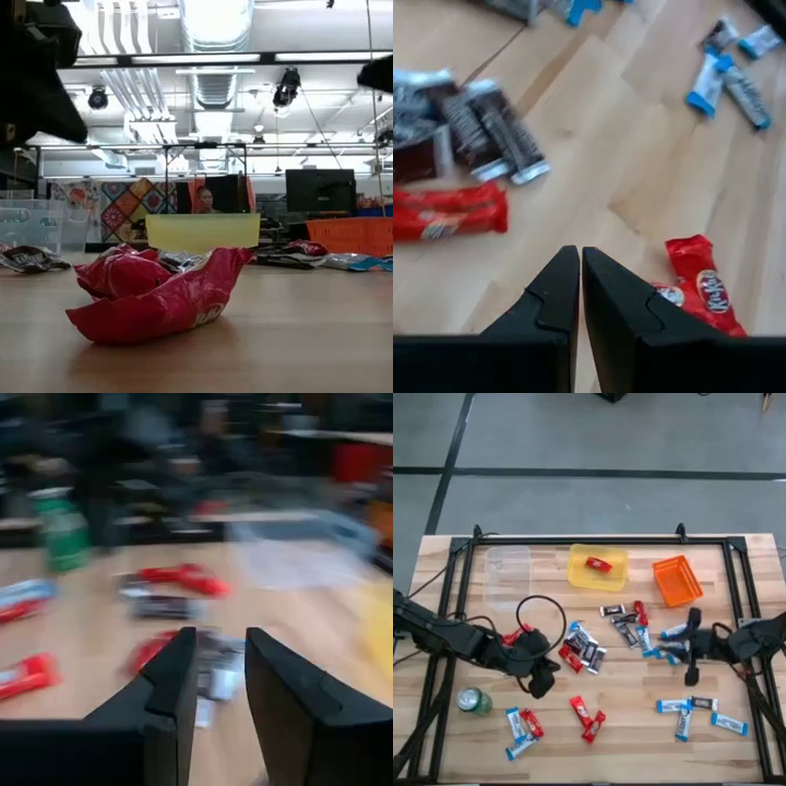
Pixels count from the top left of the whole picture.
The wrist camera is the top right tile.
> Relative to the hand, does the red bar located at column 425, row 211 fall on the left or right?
The red bar located at column 425, row 211? left.
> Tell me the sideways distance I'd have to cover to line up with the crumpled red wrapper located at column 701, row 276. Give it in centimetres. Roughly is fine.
Something like 10 centimetres to the right.
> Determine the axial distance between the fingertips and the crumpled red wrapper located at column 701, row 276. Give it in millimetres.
Around 124 millimetres forward.
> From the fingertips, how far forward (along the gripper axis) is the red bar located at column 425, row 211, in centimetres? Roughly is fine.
Roughly 8 centimetres ahead of the tips.
